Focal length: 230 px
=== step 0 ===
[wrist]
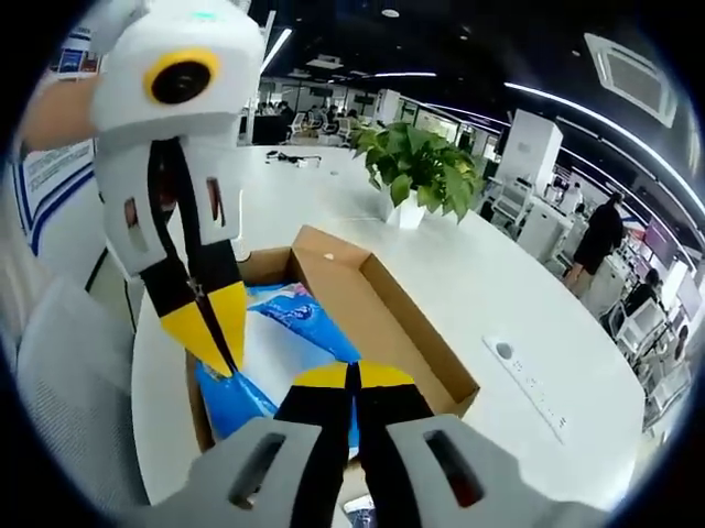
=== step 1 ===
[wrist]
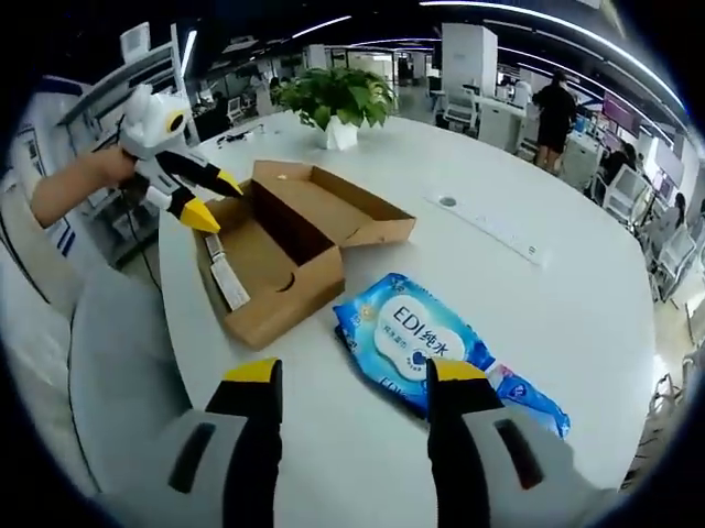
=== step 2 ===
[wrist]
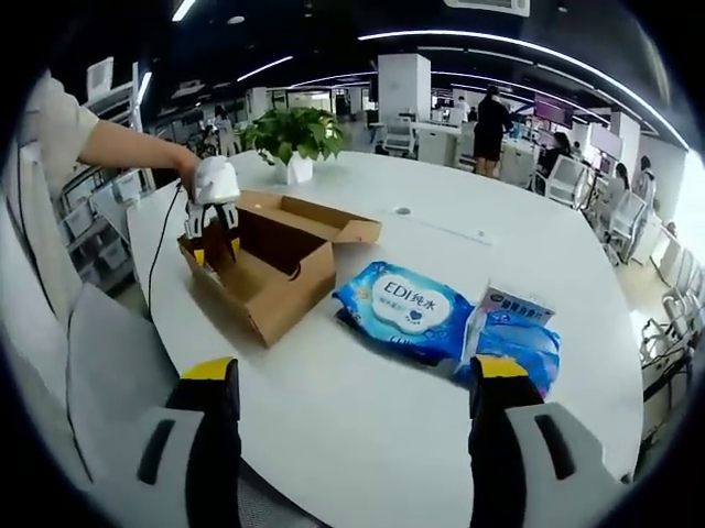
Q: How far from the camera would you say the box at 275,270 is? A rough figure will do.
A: 42 cm
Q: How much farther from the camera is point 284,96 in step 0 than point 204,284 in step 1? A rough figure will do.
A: 457 cm
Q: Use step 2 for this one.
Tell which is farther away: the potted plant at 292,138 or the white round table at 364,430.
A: the potted plant
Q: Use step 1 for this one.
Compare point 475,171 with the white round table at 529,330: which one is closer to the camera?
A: the white round table at 529,330
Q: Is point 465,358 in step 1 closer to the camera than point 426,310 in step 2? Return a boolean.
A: true
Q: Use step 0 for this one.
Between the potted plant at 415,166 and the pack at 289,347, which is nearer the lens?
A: the pack
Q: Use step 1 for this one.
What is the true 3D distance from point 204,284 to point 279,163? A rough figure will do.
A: 29 cm
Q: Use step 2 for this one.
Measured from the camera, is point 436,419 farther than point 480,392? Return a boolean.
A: true
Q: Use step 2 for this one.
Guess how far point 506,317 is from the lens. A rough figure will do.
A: 24 cm
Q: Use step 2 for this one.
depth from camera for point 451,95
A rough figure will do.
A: 450 cm
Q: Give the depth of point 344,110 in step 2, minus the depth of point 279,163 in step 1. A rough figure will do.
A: 472 cm
